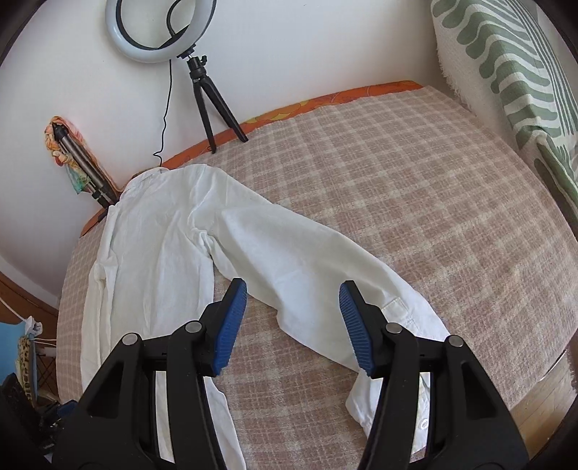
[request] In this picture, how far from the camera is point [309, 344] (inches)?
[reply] 7.5 inches.
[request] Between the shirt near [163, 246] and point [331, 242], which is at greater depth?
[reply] The shirt near [163, 246].
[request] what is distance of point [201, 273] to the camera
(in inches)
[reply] 10.7 inches.
